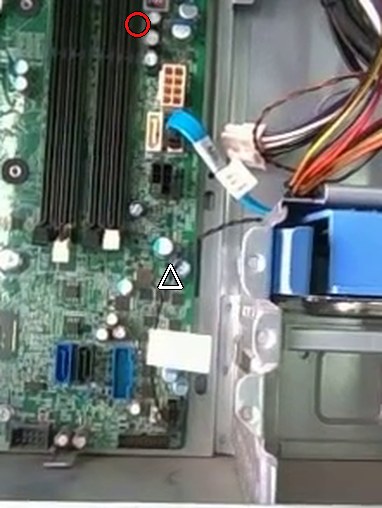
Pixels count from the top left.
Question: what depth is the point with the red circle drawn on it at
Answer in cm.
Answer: From the viewpoint of this photo, the point with the red circle drawn on it is 31.1 cm away.

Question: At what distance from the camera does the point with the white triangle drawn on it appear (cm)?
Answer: In camera coordinates, the point with the white triangle drawn on it has a depth of 30.5 cm.

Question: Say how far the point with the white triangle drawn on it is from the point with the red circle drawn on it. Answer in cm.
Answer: A string stretched from the point with the white triangle drawn on it to the point with the red circle drawn on it would measure 11.4 cm.

